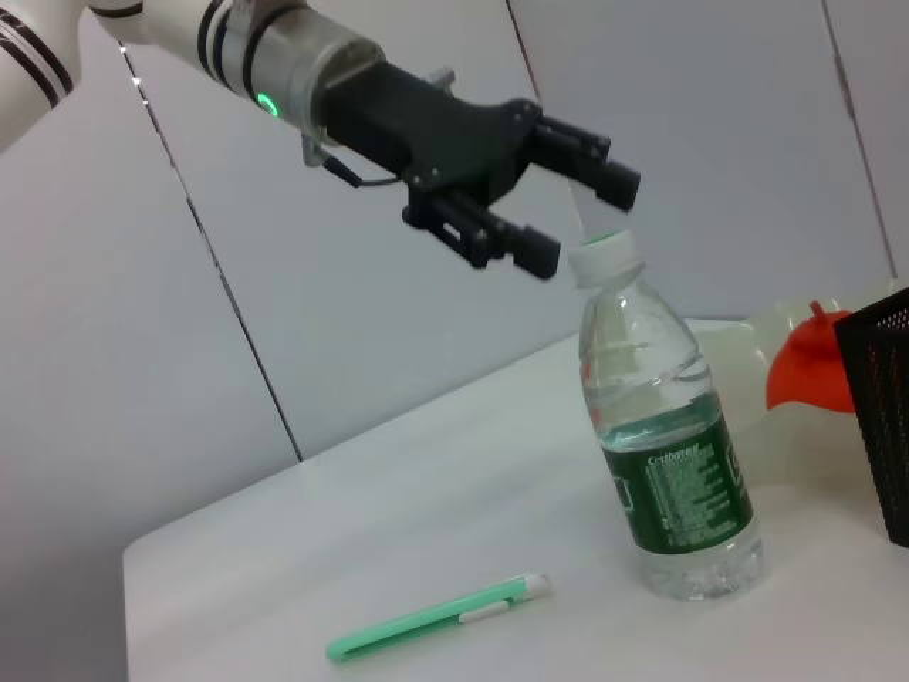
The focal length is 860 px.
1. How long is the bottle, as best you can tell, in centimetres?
18 centimetres.
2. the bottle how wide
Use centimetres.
6 centimetres.
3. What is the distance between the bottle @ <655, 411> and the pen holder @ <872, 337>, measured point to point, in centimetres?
9 centimetres.
